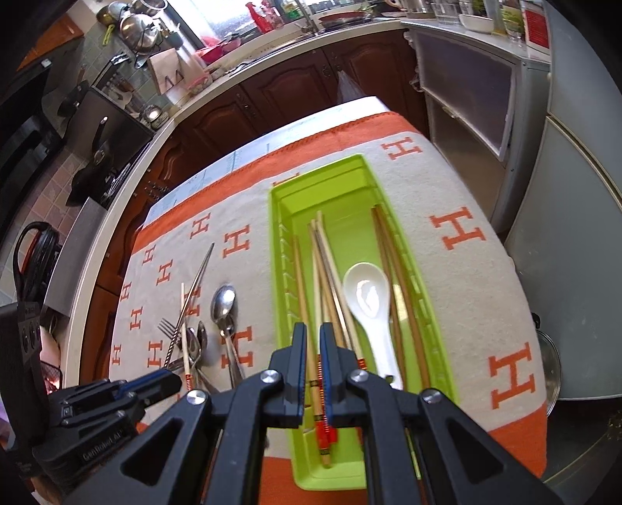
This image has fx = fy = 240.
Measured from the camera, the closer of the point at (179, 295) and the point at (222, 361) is the point at (222, 361).
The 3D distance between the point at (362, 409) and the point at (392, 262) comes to 16.6 cm.
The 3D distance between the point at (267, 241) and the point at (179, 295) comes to 17.0 cm.
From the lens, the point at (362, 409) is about 6.8 cm away.
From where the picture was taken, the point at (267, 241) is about 29.8 cm away.
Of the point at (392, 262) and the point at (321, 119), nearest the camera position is the point at (392, 262).
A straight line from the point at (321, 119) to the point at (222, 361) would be 44.9 cm long.
